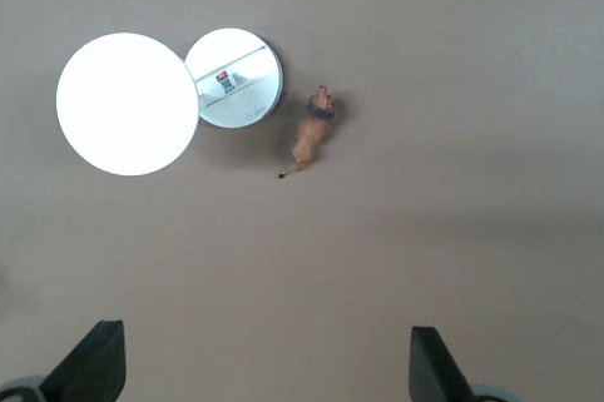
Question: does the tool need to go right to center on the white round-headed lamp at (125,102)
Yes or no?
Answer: no

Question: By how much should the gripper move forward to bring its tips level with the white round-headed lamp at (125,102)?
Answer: approximately 245 millimetres

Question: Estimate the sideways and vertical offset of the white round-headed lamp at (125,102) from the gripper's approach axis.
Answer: 132 millimetres to the left, 98 millimetres up

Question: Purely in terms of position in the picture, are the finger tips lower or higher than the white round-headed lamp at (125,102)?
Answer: lower

